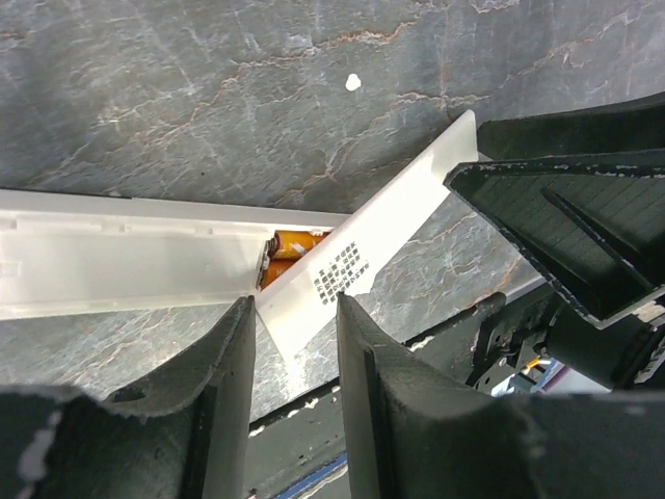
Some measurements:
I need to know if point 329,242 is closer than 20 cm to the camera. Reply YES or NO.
YES

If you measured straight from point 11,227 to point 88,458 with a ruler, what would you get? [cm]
About 8.3 cm, straight-line.

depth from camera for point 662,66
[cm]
Maybe 34.8 cm.

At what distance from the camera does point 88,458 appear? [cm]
About 4.0 cm.

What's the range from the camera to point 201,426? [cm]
Depth: 7.2 cm.

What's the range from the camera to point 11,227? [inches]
Close to 3.9 in.

